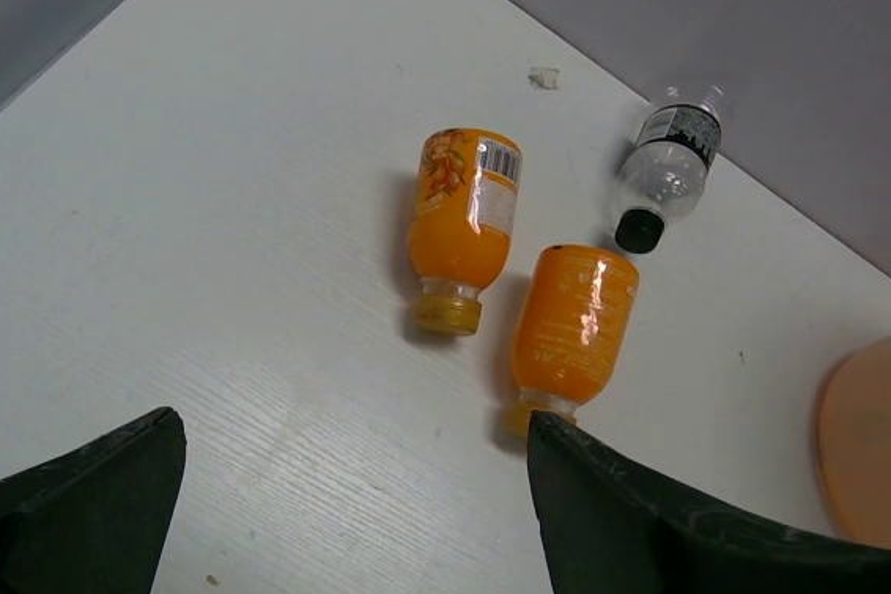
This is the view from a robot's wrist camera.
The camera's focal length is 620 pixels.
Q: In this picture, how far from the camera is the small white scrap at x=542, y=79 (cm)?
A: ~49.1 cm
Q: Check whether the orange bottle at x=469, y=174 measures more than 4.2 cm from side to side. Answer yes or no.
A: yes
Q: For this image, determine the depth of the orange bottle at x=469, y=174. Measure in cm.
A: ~35.7 cm
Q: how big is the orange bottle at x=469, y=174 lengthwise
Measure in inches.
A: ~4.7 in
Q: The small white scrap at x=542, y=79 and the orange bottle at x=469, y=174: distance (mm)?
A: ~194 mm
